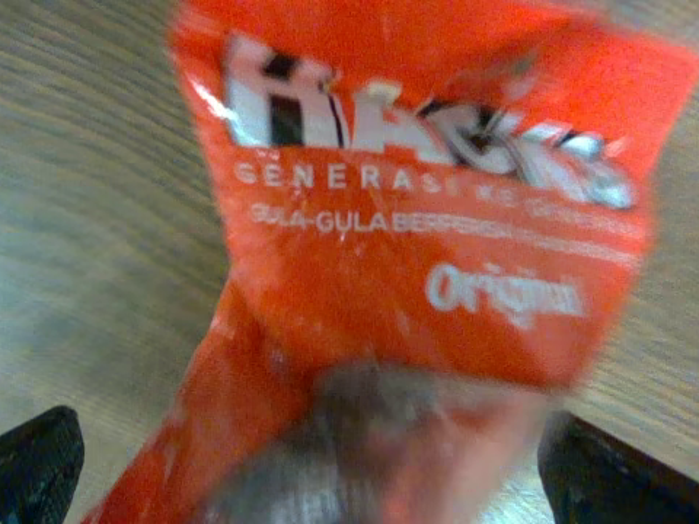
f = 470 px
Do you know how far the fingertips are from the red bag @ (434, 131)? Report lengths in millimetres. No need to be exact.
77
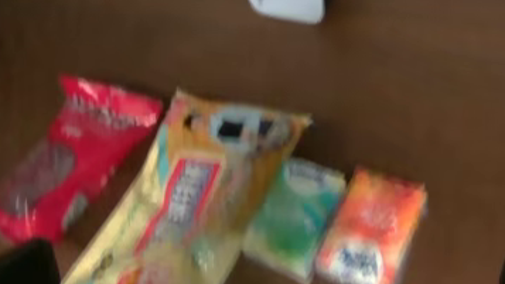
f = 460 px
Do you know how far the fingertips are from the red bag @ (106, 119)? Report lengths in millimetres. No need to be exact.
356
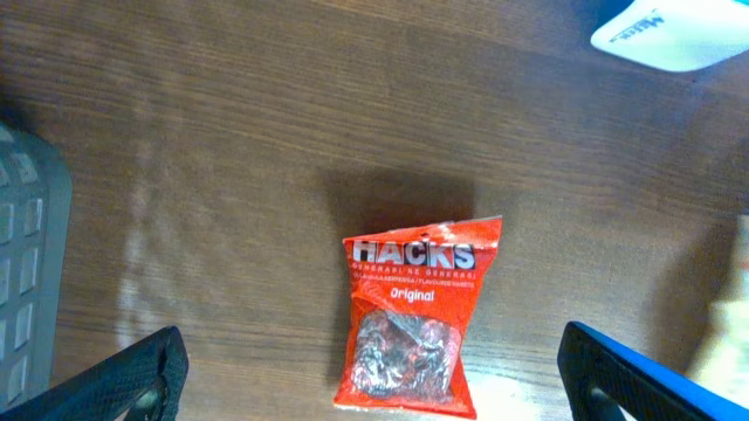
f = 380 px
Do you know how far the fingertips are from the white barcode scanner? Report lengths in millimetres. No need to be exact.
292
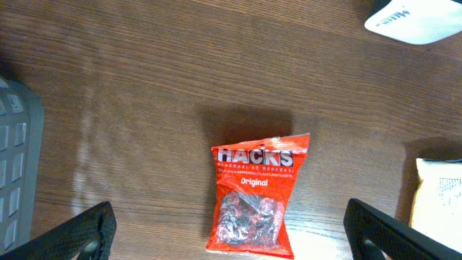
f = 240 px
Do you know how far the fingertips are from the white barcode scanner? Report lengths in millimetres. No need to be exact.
292
